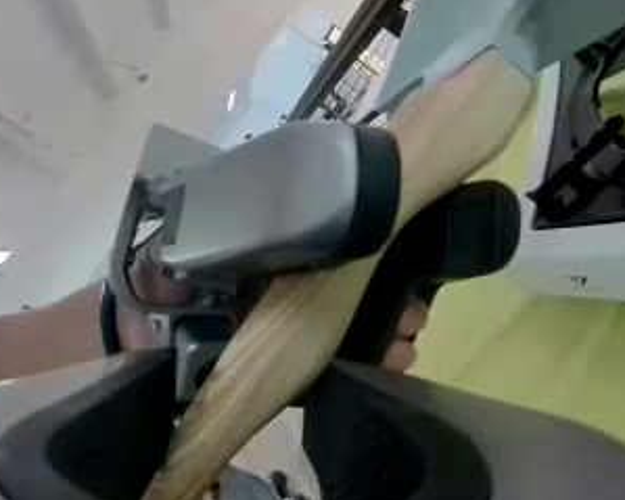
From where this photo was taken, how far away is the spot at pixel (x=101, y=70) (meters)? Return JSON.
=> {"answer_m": 3.36}
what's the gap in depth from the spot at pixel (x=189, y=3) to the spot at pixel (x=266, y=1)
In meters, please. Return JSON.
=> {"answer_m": 0.67}
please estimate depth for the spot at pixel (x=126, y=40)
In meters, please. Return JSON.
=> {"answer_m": 3.55}
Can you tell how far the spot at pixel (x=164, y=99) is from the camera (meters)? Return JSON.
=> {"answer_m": 4.54}
